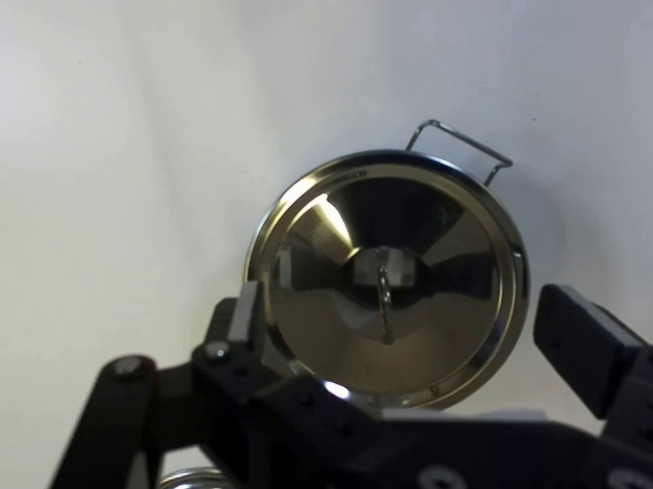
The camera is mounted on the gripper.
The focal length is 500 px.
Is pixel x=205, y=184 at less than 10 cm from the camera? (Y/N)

N

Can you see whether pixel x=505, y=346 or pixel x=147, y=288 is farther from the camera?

pixel x=147, y=288

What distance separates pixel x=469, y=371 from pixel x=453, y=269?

3.8 cm

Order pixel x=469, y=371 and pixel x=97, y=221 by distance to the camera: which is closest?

pixel x=469, y=371

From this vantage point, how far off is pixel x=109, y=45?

19.9 cm

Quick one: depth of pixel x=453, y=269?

17.3 cm

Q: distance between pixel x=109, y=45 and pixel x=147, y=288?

10.3 cm

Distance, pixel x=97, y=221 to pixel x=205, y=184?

5.2 cm

